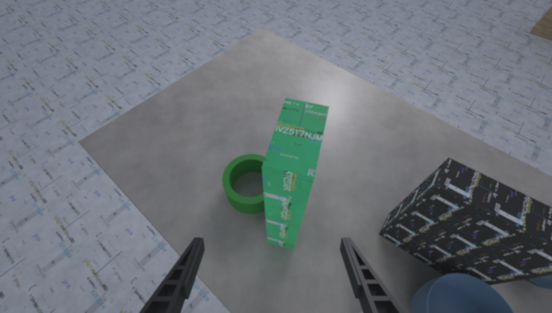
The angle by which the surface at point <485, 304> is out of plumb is 7°.
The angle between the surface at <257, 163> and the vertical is 1°.
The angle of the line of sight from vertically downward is 33°.
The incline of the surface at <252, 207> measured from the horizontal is 89°.
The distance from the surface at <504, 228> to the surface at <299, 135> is 9.6 inches.
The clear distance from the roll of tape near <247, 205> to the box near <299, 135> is 0.2 inches.
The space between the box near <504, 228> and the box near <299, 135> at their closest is 5.4 inches.
